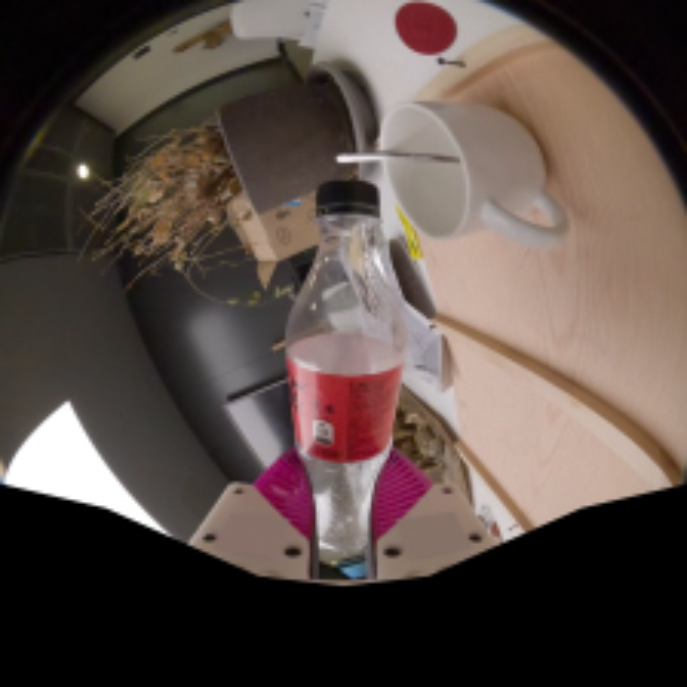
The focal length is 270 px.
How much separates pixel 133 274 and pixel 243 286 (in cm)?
131.7

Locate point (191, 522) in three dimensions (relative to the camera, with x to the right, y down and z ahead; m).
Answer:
(-1.356, 1.598, 1.635)

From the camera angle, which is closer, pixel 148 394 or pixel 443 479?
pixel 443 479

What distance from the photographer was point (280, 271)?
2.303 meters

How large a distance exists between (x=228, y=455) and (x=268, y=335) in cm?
152.7

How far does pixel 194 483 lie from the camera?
6.799 feet

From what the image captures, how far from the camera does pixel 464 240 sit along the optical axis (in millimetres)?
246

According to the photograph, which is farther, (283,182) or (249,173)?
(283,182)

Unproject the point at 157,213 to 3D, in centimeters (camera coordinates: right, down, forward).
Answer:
(-35.2, -24.2, 36.4)

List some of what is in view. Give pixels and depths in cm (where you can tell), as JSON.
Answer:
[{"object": "pale tabletop", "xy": [568, 369], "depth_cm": 16.0}, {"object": "white ceramic mug", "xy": [467, 167], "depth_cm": 8.9}, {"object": "clear plastic bottle", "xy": [348, 369]}]

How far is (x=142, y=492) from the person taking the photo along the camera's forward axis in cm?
129.6

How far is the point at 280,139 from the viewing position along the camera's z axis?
0.870 feet

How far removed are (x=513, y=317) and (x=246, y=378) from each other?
102.07 inches

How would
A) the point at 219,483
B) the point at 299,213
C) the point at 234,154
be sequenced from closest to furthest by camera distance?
1. the point at 234,154
2. the point at 299,213
3. the point at 219,483

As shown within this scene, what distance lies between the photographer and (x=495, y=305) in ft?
0.792

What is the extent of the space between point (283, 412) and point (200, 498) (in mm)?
1293

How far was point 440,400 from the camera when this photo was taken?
1.762 ft

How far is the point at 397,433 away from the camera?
0.680 metres
